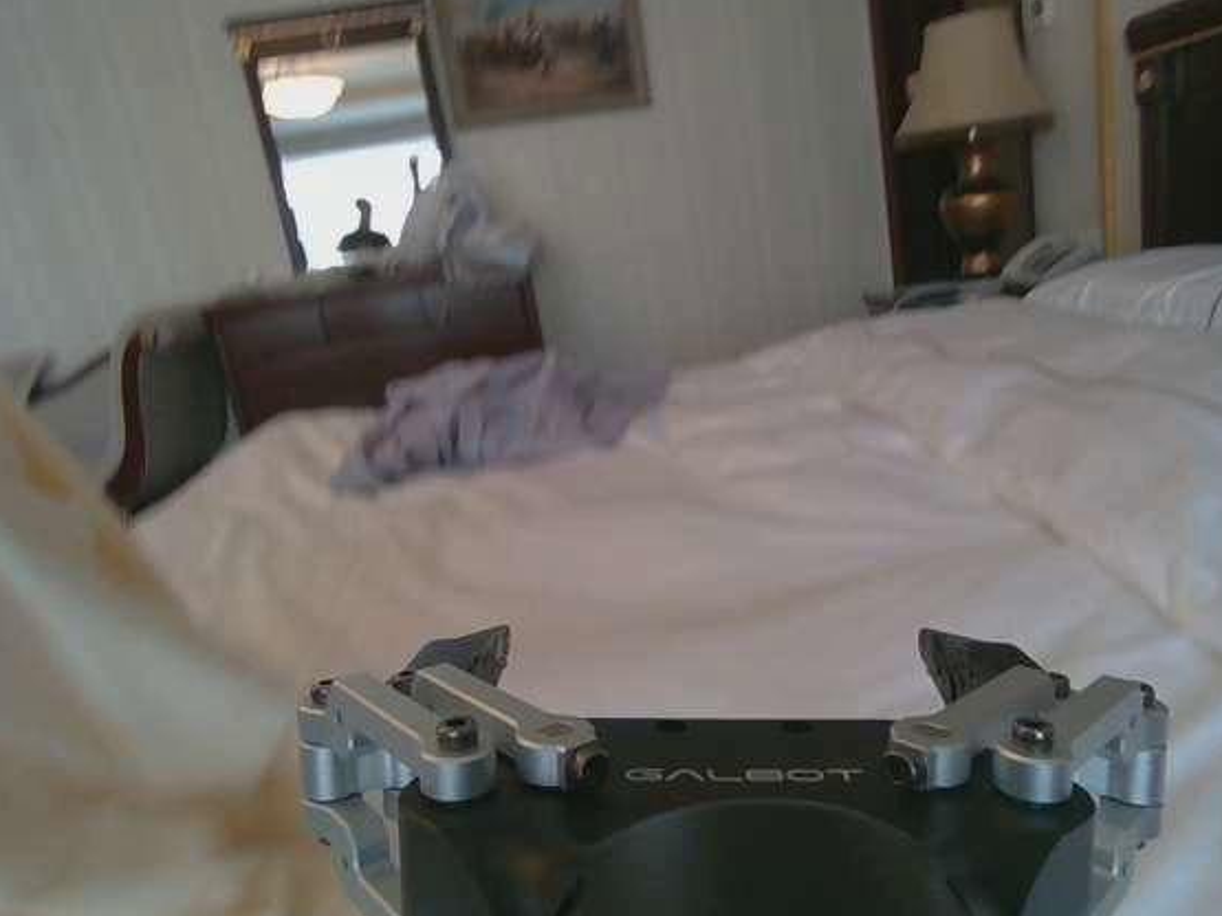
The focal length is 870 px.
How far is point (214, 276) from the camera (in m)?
3.438
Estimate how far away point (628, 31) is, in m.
3.455
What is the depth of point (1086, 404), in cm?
84.1
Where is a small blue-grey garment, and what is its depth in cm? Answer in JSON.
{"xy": [522, 408], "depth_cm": 128.0}
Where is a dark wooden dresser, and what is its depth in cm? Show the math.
Location: (309, 342)
Opposite edges: (223, 364), (534, 303)
Apparent span = sqrt((534 - 223)**2 + (364 - 303)**2) = 317 px
True span ~ 112.6 cm
Depth = focal length * true span / apparent span = 870 * 112.6 / 317 = 309.0 cm
